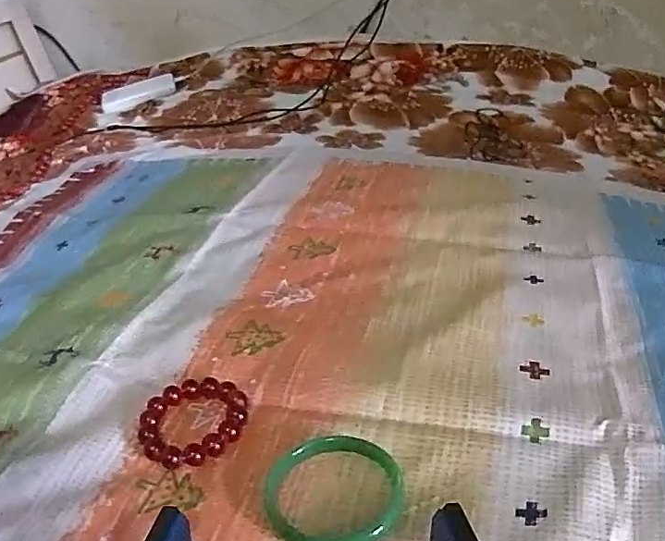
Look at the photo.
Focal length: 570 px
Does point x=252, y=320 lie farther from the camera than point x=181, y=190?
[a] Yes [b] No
[b]
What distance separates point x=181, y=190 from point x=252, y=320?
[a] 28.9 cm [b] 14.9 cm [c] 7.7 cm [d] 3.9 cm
[a]
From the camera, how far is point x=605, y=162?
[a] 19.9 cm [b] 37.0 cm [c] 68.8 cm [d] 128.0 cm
[c]
